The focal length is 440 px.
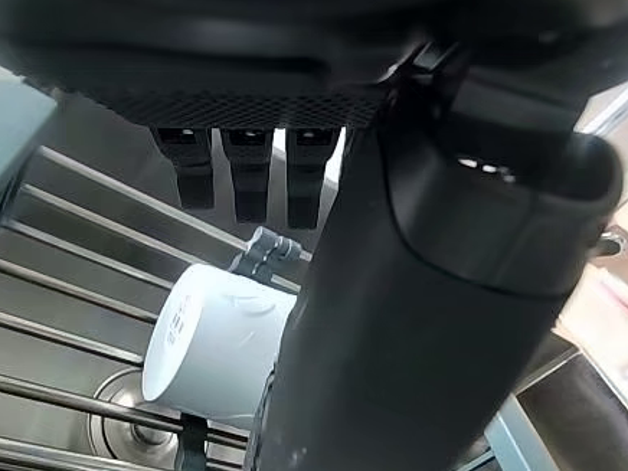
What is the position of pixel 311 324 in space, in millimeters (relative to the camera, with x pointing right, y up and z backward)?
(0, -15, -77)

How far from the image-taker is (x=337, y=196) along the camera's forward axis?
74 mm

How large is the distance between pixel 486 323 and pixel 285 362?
0.038m

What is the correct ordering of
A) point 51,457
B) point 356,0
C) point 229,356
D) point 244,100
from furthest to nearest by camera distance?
point 229,356 > point 51,457 > point 244,100 > point 356,0

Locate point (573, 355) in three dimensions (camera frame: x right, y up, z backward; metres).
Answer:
(0.353, -0.161, -0.632)

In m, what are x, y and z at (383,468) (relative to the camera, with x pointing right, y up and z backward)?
(0.013, -0.043, -0.084)

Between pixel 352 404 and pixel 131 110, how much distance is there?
6.7 cm

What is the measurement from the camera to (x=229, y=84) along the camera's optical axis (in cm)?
5.9

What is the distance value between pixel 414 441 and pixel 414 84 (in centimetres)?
6.1

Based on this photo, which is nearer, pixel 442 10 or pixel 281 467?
pixel 442 10

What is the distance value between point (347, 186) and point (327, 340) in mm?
26

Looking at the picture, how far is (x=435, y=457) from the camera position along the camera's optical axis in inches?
3.23

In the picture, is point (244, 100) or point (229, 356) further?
point (229, 356)

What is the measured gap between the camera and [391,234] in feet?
0.203

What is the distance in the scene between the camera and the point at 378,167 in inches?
2.53

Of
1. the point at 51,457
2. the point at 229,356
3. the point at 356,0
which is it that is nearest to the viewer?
the point at 356,0

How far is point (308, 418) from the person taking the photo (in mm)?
81

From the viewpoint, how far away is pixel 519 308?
2.55 inches

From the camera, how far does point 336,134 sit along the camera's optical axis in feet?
0.393

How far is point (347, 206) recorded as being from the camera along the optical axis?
69 mm

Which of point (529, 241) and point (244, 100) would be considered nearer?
point (529, 241)

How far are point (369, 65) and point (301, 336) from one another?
0.156 ft

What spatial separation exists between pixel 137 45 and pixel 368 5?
27 mm
